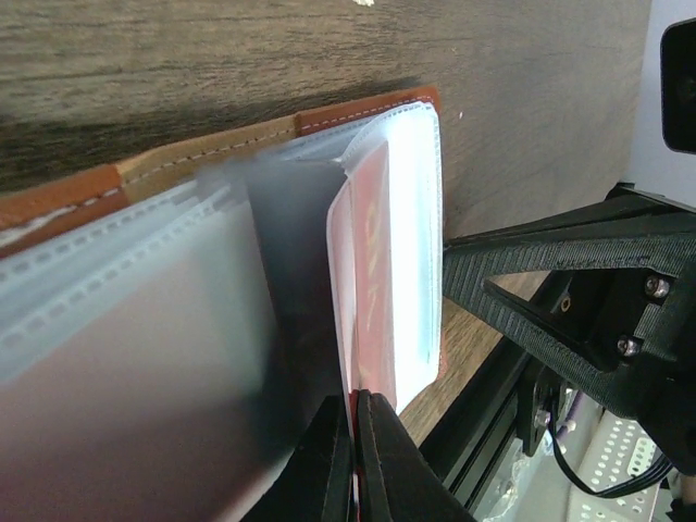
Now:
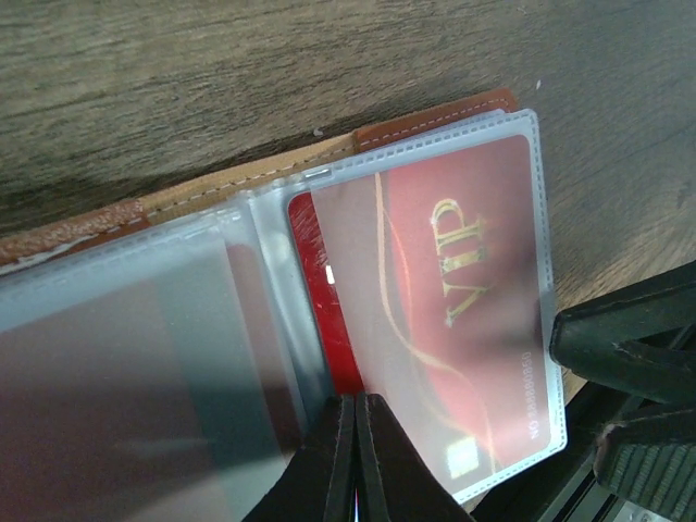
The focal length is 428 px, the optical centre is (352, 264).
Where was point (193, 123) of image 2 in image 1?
[197, 110]
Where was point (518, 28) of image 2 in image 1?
[450, 65]
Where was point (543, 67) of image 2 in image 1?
[465, 101]
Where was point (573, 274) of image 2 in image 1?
hidden
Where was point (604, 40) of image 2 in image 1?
[505, 85]
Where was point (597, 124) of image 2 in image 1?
[497, 153]
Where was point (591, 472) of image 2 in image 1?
[474, 448]
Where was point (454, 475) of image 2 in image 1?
hidden
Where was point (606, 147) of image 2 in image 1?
[501, 173]
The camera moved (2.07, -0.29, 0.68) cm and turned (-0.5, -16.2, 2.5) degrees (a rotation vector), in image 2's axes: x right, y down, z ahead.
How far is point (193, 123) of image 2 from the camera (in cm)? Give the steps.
Match in image 1: (197, 110)
Lens distortion: small
With the camera's turn undone = (197, 110) rotated by (0.5, 16.2, -2.5) degrees = (318, 119)
Shift in x = 318 - 193 = 125 px
Pixels from centre = 318 - 352 = -34 px
Depth = (focal length * move right - pixels from centre * move ahead) / shift = (428 * 2.07 - (-34) * 0.68) / 125 = (885.96 - (-23.12)) / 125 = 909.08 / 125 = 7.3 cm
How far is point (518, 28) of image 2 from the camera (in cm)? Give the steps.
Match in image 1: (450, 65)
Lens distortion: small
With the camera's turn undone = (450, 65) rotated by (0.5, 16.2, -2.5) degrees = (580, 30)
Shift in x = 580 - 518 = 62 px
Pixels from centre = 580 - 352 = 228 px
Depth = (focal length * move right - pixels from centre * move ahead) / shift = (428 * 2.07 - 228 * 0.68) / 62 = (885.96 - 155.04) / 62 = 730.92 / 62 = 11.8 cm
